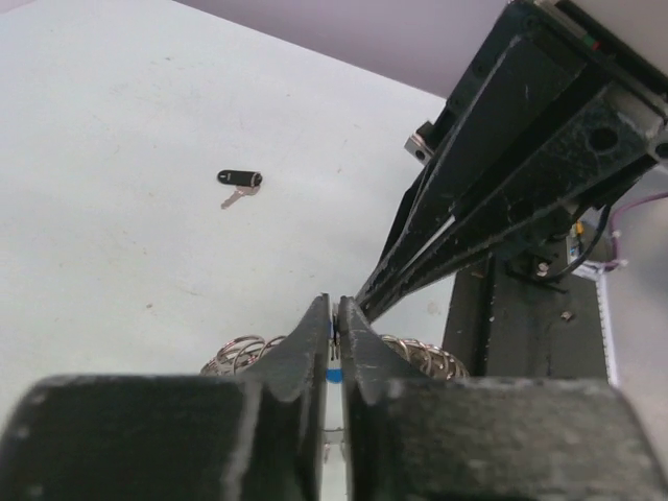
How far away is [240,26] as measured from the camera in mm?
683

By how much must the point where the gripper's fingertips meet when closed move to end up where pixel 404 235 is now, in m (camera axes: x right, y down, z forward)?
(0.028, -0.025, 0.013)

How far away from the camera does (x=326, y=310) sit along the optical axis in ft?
0.416

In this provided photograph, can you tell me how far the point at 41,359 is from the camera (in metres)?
0.298

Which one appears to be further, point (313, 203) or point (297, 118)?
point (297, 118)

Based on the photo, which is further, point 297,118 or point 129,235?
point 297,118

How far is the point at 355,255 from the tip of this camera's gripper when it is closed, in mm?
271

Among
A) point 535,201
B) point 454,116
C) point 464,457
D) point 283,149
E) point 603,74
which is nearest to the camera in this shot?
point 464,457

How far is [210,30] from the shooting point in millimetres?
651

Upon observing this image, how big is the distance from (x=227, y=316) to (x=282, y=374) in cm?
28.5

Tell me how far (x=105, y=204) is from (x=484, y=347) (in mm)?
391

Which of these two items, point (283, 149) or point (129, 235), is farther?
point (283, 149)

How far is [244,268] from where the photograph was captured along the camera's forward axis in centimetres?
38.3

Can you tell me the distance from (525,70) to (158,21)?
2.260 feet

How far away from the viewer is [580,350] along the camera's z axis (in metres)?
0.394

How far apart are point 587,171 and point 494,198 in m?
0.030

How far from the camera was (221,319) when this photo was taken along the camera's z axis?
346mm

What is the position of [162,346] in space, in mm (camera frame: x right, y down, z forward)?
(-139, 73, 322)

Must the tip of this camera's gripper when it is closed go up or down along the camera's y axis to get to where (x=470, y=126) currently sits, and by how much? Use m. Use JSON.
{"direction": "up", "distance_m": 0.062}

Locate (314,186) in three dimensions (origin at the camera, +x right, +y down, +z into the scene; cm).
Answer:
(-2.6, -7.8, 47.2)

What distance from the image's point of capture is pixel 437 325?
1.269 ft

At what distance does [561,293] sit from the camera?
435 mm

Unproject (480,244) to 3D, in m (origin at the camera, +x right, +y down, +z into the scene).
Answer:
(0.054, -0.003, 0.154)

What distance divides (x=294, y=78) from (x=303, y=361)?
599 millimetres

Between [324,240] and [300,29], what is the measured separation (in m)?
0.498

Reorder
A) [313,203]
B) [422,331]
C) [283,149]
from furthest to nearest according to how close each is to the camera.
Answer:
[283,149], [313,203], [422,331]

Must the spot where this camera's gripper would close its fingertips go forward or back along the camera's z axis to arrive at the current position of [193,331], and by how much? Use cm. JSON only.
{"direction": "forward", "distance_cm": 18.5}
